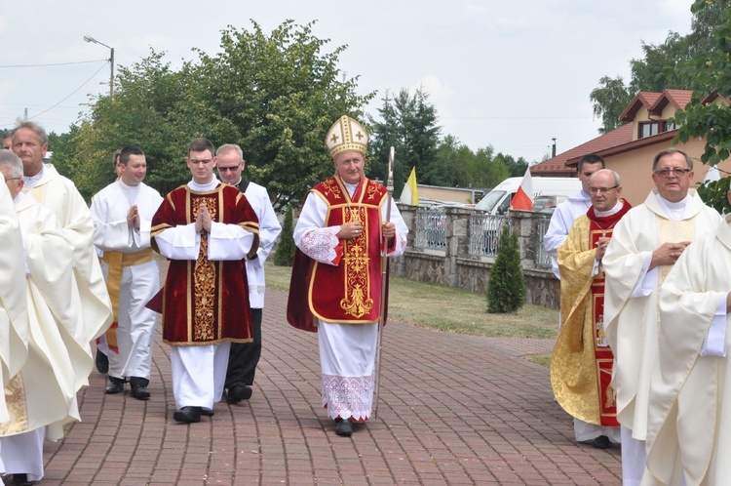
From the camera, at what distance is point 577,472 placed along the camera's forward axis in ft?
23.9

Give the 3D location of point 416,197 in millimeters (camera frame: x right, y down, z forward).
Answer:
(1436, -1272, 32844)

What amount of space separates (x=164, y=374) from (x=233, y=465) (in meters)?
3.97

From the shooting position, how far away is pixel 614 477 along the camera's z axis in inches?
284

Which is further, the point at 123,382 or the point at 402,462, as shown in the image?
the point at 123,382

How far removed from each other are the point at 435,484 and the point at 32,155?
11.2 ft

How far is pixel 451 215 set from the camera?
24562mm

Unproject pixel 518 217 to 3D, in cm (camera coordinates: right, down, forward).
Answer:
(283, -48, 2167)

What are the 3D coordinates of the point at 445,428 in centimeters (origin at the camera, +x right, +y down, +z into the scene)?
(59, 136, 855)

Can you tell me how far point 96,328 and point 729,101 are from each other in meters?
4.72

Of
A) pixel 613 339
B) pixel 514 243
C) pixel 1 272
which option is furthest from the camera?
pixel 514 243

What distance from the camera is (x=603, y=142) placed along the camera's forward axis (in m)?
49.2

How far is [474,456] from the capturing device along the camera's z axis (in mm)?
7645

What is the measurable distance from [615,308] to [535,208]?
82.5ft

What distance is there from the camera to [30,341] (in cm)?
634

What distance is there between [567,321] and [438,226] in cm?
1707

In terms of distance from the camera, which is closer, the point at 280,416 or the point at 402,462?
the point at 402,462

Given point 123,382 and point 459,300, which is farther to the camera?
point 459,300

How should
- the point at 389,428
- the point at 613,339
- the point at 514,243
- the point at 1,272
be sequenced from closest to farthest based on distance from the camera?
the point at 1,272 < the point at 613,339 < the point at 389,428 < the point at 514,243

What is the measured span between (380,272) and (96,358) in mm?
3576

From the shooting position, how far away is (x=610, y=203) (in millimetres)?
8359

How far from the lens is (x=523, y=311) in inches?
753

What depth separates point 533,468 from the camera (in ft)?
24.0
